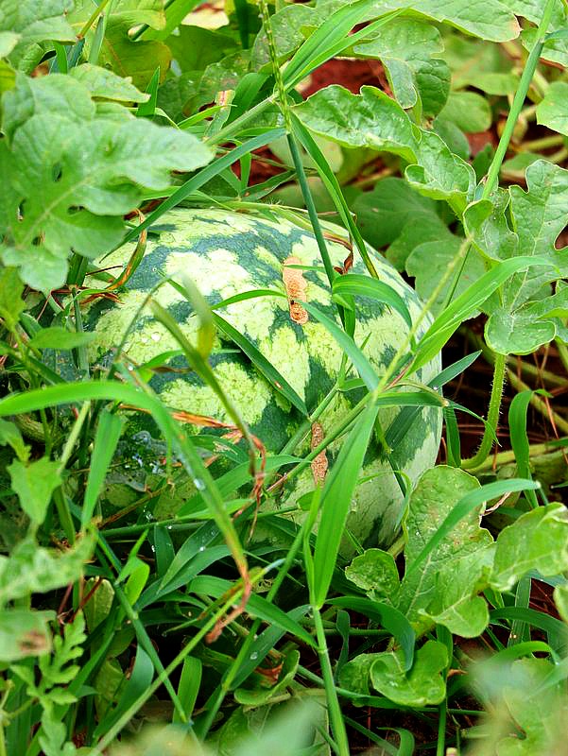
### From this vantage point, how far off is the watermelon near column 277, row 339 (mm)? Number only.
875

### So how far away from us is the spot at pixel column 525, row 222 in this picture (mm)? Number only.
925

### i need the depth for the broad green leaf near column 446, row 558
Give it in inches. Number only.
32.7

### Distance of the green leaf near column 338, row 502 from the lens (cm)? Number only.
75.0

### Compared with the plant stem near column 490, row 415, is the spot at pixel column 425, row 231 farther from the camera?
yes

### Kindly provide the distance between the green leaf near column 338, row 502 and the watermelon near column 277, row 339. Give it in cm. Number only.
15.9

